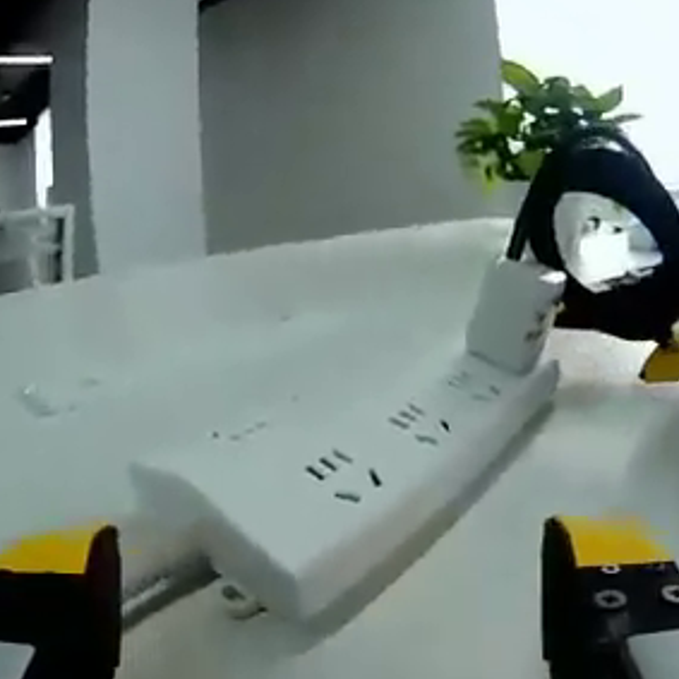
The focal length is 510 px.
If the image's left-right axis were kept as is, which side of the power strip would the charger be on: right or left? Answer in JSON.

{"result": "right"}

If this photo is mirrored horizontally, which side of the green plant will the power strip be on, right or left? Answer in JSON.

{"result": "right"}

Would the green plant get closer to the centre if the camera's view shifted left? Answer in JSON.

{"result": "no"}

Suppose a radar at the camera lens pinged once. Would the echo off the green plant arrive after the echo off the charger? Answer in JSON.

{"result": "yes"}

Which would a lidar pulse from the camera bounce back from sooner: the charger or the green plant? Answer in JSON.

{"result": "the charger"}

